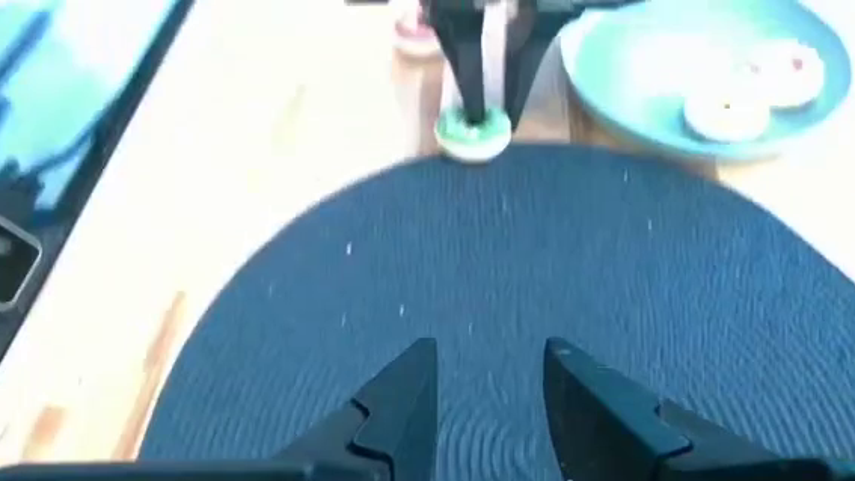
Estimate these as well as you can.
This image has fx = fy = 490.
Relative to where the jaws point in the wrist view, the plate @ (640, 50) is 82 mm up.
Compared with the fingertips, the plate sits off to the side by 124 mm right.
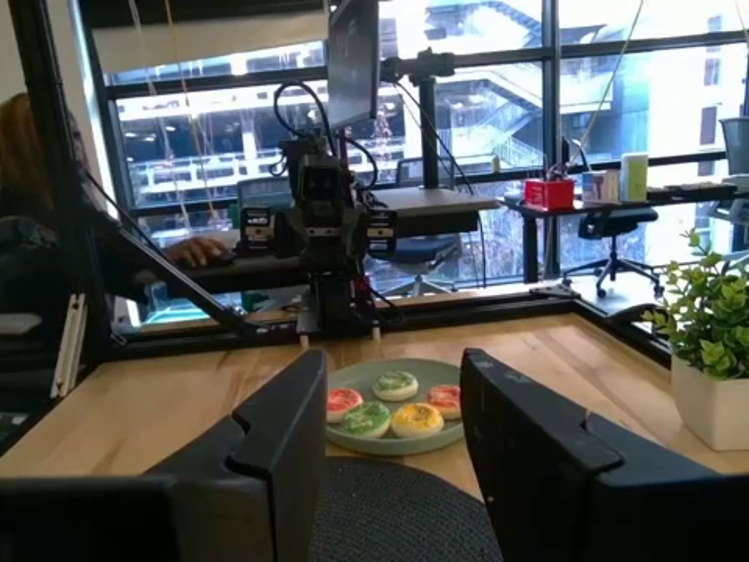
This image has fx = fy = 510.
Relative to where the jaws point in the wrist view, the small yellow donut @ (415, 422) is 228 mm down.
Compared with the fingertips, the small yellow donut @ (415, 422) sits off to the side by 48 mm right.
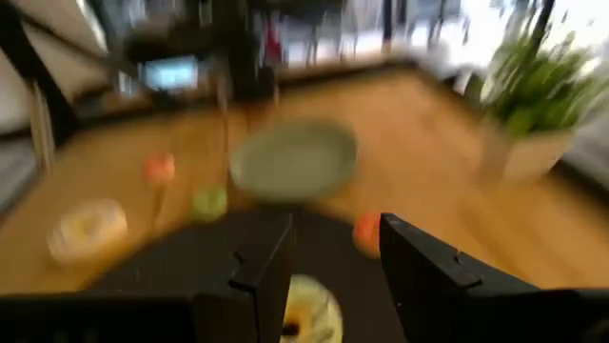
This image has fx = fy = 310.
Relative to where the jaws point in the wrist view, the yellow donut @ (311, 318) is 134 mm down.
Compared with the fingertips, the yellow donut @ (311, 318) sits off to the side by 10 mm left.
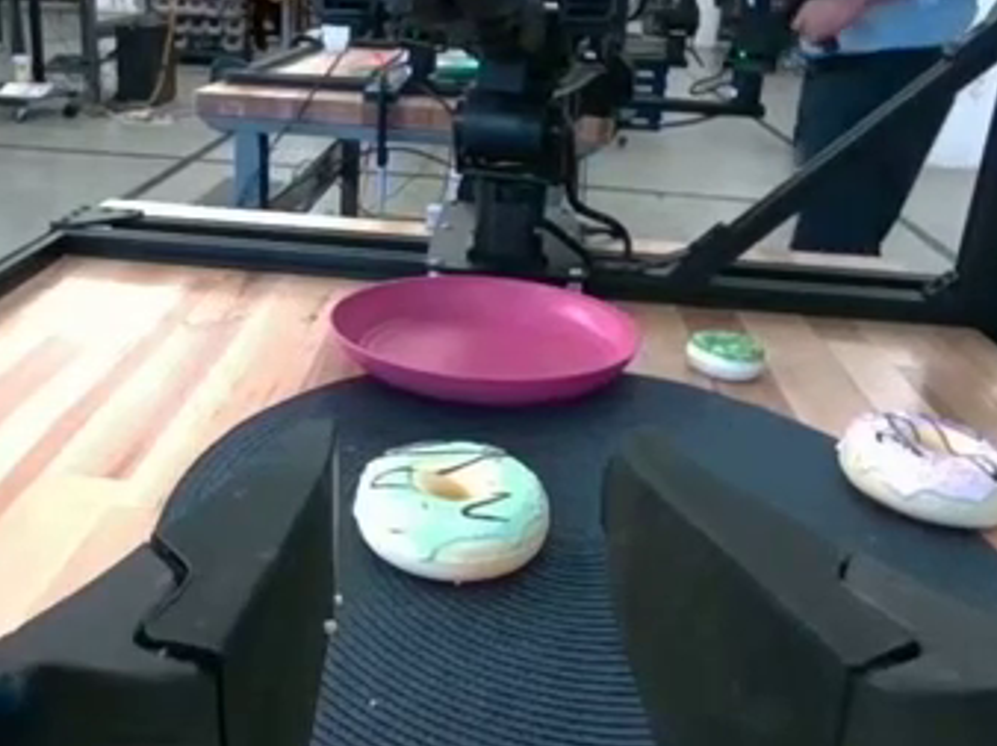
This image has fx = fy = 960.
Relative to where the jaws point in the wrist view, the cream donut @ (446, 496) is 166 mm down.
